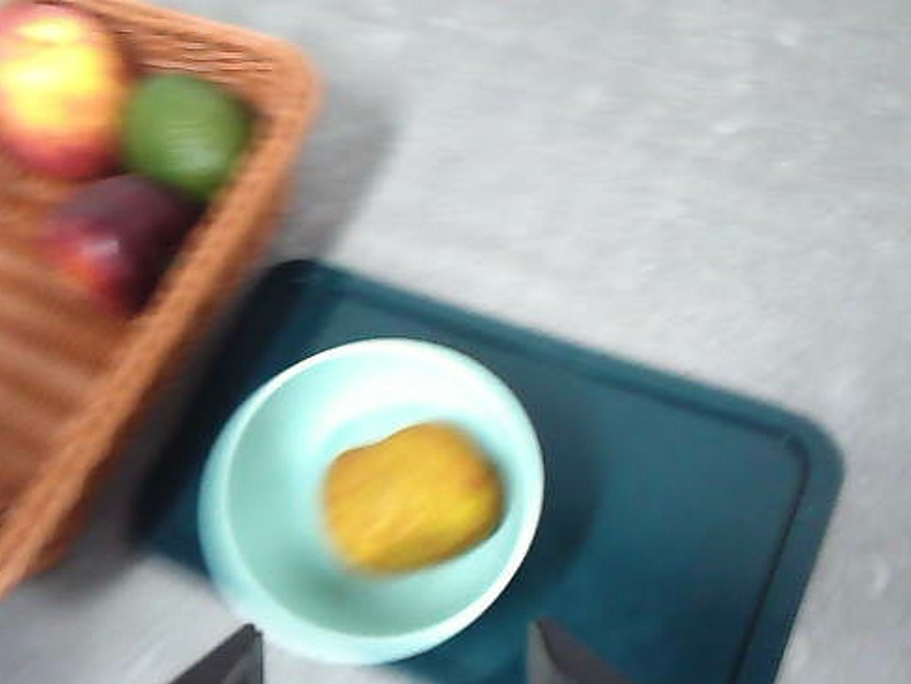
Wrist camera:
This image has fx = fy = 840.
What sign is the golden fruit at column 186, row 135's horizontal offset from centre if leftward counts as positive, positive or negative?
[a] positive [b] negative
a
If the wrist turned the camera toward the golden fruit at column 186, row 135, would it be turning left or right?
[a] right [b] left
b
